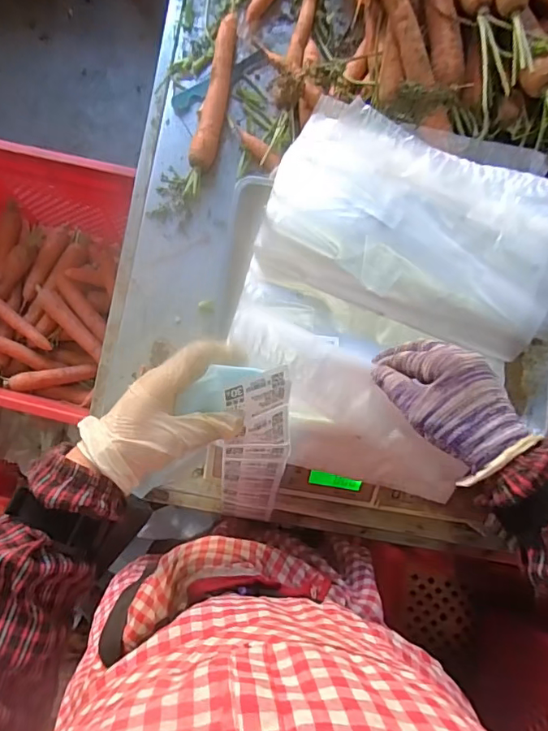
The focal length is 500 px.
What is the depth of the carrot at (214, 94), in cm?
63.8
